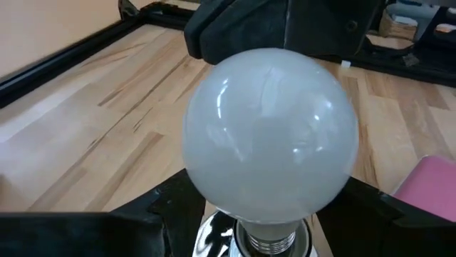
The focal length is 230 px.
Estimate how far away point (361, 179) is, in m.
0.24
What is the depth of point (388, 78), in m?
0.40
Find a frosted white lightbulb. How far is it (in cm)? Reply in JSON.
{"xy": [269, 145], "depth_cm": 6.1}
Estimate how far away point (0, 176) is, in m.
0.21
